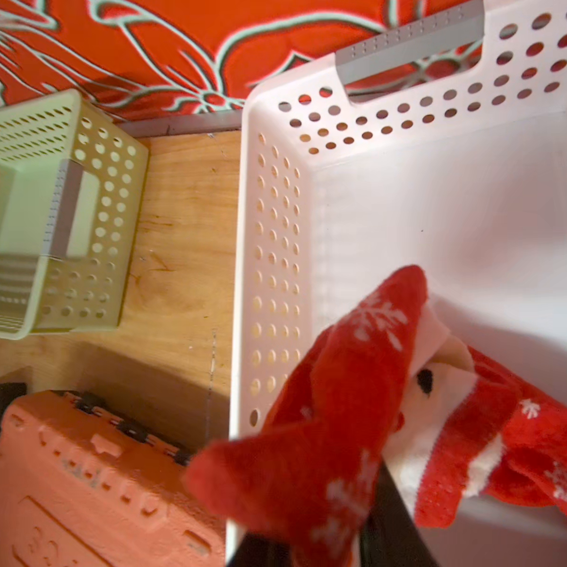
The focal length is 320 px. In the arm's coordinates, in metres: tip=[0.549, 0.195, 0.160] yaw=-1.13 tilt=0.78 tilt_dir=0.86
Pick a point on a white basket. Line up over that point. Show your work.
White basket: at (275, 246)
Spot straight below the gripper: (333, 457)
Error right in the picture: about -0.074 m
Error up in the picture: about 0.096 m
Picture right, in the arm's axes = (cos(yaw), sin(yaw)) = (cos(-1.13), sin(-1.13)) = (0.427, -0.904)
Picture up, in the arm's axes = (-sin(yaw), cos(yaw)) = (0.904, 0.427)
Move = error right * picture right + error up * picture up = -0.074 * (0.427, -0.904) + 0.096 * (0.904, 0.427) = (0.055, 0.108) m
Goal = tip + move = (0.549, 0.195) + (0.055, 0.108) = (0.604, 0.303) m
Length of the move = sqrt(0.055^2 + 0.108^2) = 0.121 m
Lined up before moving (within 0.02 m)? 0.121 >= 0.02, so no
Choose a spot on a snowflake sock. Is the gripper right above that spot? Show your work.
Snowflake sock: at (540, 442)
Spot straight below the gripper: (333, 457)
Error right in the picture: about 0.069 m
Error up in the picture: about -0.008 m (measured parallel to the ground, though from here the point appears above the landing spot)
Picture right, in the arm's axes = (cos(yaw), sin(yaw)) = (cos(-1.13), sin(-1.13)) = (0.427, -0.904)
Picture up, in the arm's axes = (-sin(yaw), cos(yaw)) = (0.904, 0.427)
Move = error right * picture right + error up * picture up = 0.069 * (0.427, -0.904) + (-0.008) * (0.904, 0.427) = (0.022, -0.066) m
Goal = tip + move = (0.549, 0.195) + (0.022, -0.066) = (0.571, 0.129) m
Length of the move = sqrt(0.022^2 + (-0.066)^2) = 0.070 m
Lined up (within 0.02 m)? 0.070 >= 0.02, so no
